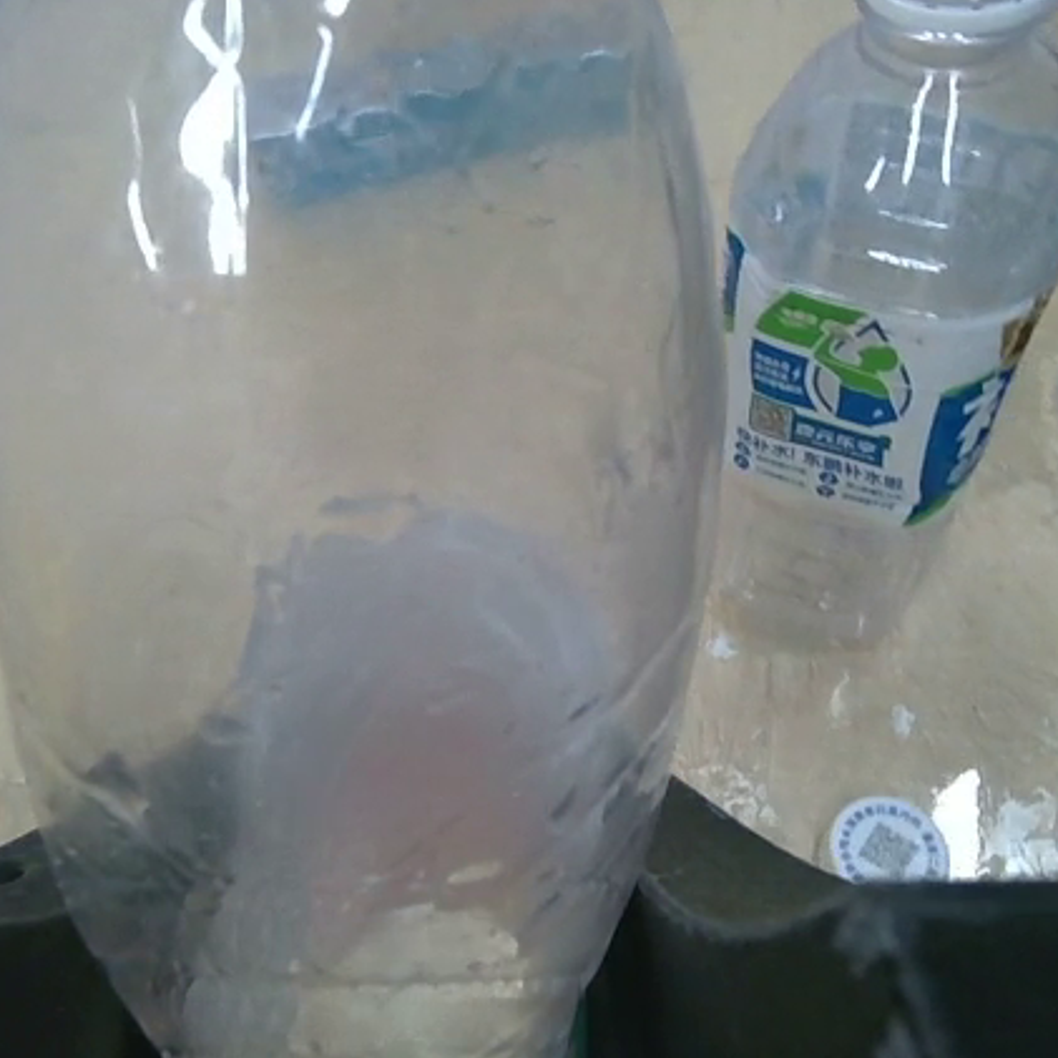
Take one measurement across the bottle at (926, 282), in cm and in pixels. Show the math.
True size ≈ 6.2 cm
Endpoints: (734, 198), (1031, 328)
Apparent size = √((1031 − 734)² + (328 − 198)²) = 324 px
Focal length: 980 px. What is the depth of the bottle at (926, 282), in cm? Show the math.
Distance = focal length × true size ÷ apparent size = 980 × 6.2 ÷ 324 = 18.8 cm
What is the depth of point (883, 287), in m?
0.18
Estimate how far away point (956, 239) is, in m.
0.17
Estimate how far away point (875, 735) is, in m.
0.28
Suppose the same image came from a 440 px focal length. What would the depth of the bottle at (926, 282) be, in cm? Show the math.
Distance = focal length × true size ÷ apparent size = 440 × 6.2 ÷ 324 = 8.4 cm
